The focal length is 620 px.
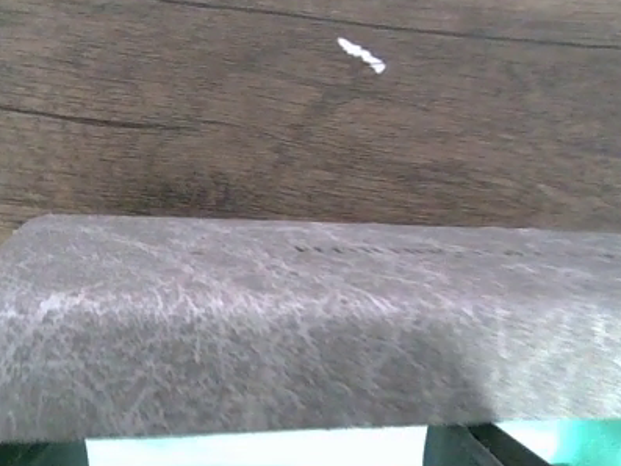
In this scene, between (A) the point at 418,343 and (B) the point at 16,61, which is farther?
(B) the point at 16,61

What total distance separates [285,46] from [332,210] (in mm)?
45

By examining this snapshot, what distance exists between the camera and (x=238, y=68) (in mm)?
157

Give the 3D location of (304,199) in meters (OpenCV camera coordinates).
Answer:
(-0.002, -0.009, 0.163)

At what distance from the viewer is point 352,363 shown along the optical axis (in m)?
0.078

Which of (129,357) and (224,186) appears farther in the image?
(224,186)

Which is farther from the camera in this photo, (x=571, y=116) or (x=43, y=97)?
(x=571, y=116)

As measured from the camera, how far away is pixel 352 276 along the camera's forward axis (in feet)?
0.313

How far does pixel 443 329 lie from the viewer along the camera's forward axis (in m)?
0.081

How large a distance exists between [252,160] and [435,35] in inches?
2.48

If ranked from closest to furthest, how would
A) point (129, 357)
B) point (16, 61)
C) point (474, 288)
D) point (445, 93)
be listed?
1. point (129, 357)
2. point (474, 288)
3. point (16, 61)
4. point (445, 93)

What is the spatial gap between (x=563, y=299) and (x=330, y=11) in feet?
0.345

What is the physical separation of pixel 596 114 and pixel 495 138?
35mm

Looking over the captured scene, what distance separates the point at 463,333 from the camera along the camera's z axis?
0.268 feet

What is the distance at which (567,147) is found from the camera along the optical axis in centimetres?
18.7

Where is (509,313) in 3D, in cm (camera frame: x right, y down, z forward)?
(2.6, 1.1, 8.4)

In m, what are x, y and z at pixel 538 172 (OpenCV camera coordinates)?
(0.066, -0.018, 0.184)

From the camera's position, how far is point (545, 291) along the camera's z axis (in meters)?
0.093

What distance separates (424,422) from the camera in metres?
0.080

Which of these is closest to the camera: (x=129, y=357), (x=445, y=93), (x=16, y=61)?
(x=129, y=357)

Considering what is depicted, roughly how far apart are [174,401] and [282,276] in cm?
2.7

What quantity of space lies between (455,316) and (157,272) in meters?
0.042

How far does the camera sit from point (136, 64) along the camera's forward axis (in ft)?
0.488
